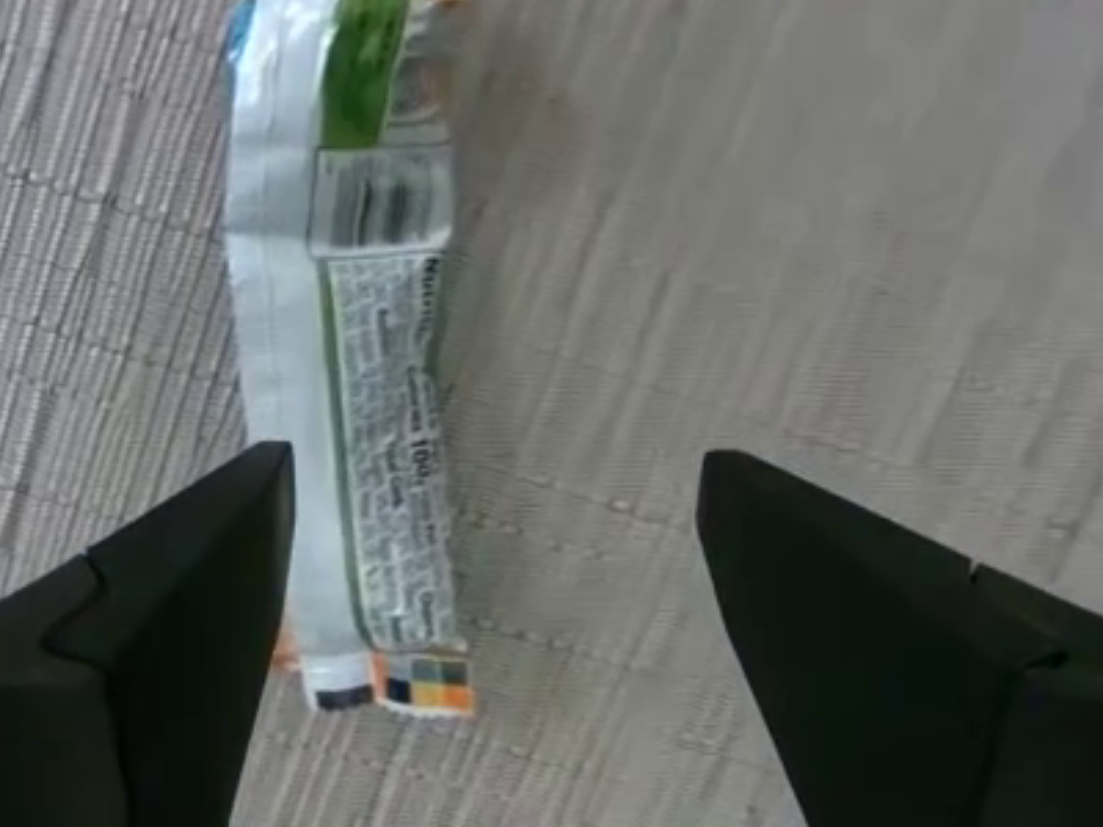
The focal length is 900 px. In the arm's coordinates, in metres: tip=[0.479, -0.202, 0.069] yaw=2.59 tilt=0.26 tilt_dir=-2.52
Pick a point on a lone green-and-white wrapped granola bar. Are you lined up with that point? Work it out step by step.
Lone green-and-white wrapped granola bar: pixel (351, 304)
Going straight down, the gripper lands at: (452, 401)
Gap right in the picture ≈ -0.019 m
Gap up in the picture ≈ 0.020 m
Picture right, in the arm's axes = (cos(yaw), sin(yaw)) = (cos(2.59), sin(2.59)) = (-0.852, 0.524)
Picture up, in the arm's axes = (-sin(yaw), cos(yaw)) = (-0.524, -0.852)
Move = gap right × picture right + gap up × picture up = -0.019 × (-0.852, 0.524) + 0.020 × (-0.524, -0.852) = (0.006, -0.027) m
New position = tip + move = (0.479, -0.202) + (0.006, -0.027) = (0.485, -0.229) m
Distance to move = √(0.006² + (-0.027)²) = 0.028 m
Lined up (within 0.02 m)? 0.028 ≥ 0.02, so no
